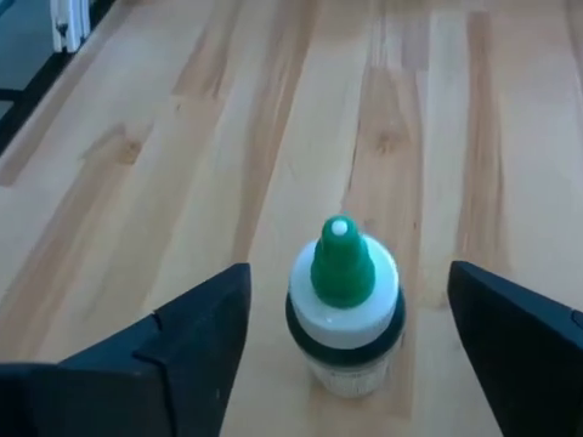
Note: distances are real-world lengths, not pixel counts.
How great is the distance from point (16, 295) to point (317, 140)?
7.31 inches

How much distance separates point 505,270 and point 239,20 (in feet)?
0.901

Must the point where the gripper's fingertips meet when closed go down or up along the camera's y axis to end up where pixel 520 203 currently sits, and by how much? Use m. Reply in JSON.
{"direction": "up", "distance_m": 0.026}

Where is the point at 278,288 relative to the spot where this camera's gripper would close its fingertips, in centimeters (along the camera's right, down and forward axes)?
(-2.5, 1.6, 8.9)

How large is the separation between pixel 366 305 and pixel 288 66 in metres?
0.235

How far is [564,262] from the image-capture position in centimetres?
18.0

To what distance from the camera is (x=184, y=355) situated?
0.212ft

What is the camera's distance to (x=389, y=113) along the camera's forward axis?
0.810ft

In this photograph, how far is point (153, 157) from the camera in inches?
10.08

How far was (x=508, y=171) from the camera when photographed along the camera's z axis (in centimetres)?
21.1

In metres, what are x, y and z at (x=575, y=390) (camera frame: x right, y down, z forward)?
(0.046, 0.028, 0.060)

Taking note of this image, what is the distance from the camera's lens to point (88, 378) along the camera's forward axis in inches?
1.67

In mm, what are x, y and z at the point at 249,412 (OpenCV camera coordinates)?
(-18, 83, 170)

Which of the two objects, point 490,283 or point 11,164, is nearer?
point 490,283

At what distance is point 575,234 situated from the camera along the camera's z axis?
187 millimetres

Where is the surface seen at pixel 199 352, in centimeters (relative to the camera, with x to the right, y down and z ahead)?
(-1.6, 2.4, 7.1)

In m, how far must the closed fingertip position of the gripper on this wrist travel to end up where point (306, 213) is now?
0.112

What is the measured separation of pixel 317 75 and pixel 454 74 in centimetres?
9.3

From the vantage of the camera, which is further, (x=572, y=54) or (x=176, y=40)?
(x=176, y=40)

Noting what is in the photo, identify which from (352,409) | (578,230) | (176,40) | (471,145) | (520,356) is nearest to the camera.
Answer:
(520,356)

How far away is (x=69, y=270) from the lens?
0.726ft

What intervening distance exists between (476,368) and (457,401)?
8.3cm

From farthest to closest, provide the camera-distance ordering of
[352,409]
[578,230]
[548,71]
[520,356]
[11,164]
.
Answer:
[11,164], [548,71], [578,230], [352,409], [520,356]

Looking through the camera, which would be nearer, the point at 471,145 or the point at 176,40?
the point at 471,145

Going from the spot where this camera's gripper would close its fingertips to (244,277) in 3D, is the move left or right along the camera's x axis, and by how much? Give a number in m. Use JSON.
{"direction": "left", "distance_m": 0.030}

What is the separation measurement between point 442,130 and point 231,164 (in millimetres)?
131

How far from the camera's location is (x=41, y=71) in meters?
0.320
